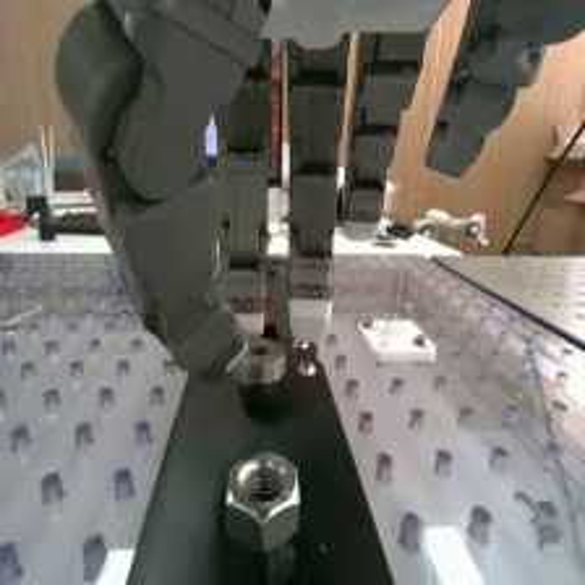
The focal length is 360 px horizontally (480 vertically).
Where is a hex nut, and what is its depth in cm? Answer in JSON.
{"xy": [270, 510], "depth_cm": 8.4}
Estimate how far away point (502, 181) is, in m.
2.80
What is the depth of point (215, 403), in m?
0.15
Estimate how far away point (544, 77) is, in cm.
269.6
